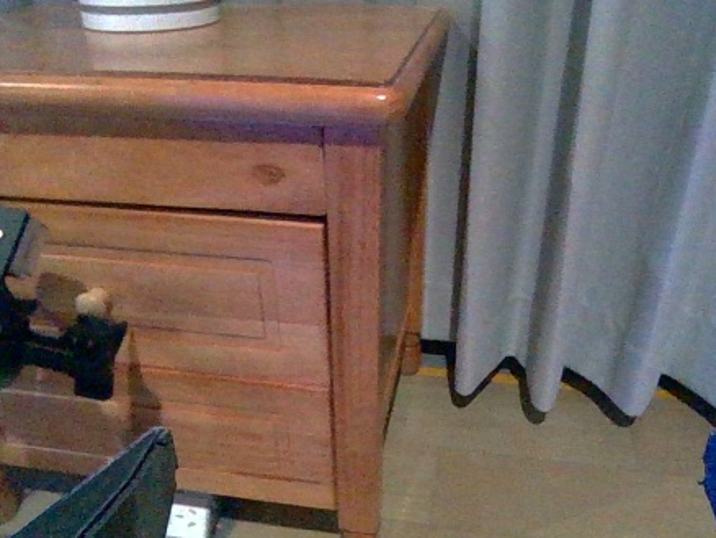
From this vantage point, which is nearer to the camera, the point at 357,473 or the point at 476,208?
the point at 357,473

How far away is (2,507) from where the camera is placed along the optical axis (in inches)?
28.41

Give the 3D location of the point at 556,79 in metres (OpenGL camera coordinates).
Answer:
(0.222, 0.211, -0.730)

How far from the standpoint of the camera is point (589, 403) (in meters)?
0.903

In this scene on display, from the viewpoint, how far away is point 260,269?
485mm

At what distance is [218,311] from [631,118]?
51.6 centimetres

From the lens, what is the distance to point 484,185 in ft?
2.524

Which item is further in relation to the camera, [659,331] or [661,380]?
[661,380]

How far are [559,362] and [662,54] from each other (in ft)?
1.279

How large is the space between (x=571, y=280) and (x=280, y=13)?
0.453 metres

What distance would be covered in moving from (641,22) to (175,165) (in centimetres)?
51.7

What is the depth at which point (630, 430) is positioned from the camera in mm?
851

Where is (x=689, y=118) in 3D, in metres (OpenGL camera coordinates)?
(0.358, 0.162, -0.696)

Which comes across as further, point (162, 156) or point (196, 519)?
point (196, 519)

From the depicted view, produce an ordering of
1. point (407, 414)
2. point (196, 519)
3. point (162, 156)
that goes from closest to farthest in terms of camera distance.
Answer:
point (162, 156), point (196, 519), point (407, 414)

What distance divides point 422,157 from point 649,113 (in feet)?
0.863

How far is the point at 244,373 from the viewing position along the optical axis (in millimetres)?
538

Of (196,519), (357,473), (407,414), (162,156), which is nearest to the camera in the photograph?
(162,156)

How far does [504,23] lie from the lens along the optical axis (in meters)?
0.689

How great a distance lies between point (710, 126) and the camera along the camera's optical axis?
2.214 feet

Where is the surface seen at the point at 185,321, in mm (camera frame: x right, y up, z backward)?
(-137, -42, -521)

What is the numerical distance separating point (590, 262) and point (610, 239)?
1.53 inches

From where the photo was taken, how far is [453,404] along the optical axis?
90.5cm
